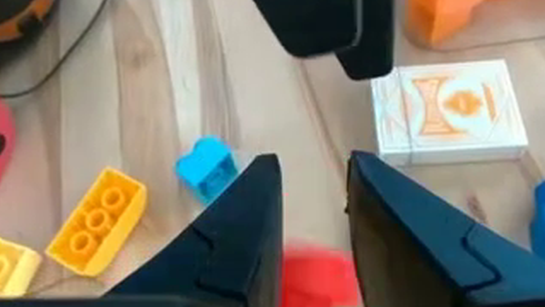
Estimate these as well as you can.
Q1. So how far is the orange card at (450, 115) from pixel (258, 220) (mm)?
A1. Approximately 304mm.

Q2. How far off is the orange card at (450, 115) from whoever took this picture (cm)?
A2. About 35.7cm.

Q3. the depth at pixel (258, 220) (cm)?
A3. Its depth is about 7.8cm.

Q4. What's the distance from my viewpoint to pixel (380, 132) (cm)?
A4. About 35.7cm.

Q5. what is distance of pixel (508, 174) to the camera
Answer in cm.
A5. Roughly 35.3cm.

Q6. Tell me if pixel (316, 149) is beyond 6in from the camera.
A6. yes

